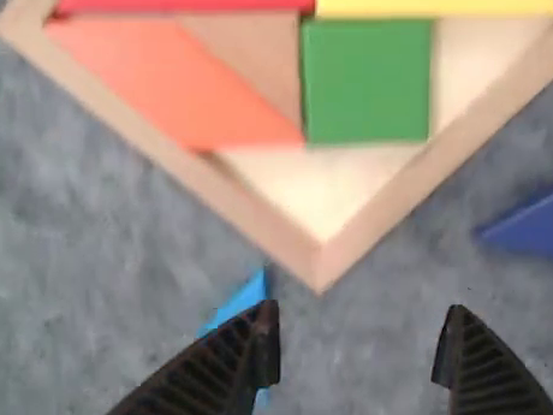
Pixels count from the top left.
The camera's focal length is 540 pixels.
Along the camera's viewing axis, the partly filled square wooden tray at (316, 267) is 0.18 metres out.
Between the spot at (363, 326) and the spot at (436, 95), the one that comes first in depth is the spot at (436, 95).
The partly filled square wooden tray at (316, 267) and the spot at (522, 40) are 0.09 metres apart.
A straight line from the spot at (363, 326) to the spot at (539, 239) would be 0.07 metres long.
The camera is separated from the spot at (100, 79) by 0.16 metres.
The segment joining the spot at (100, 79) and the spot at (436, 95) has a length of 0.10 metres.
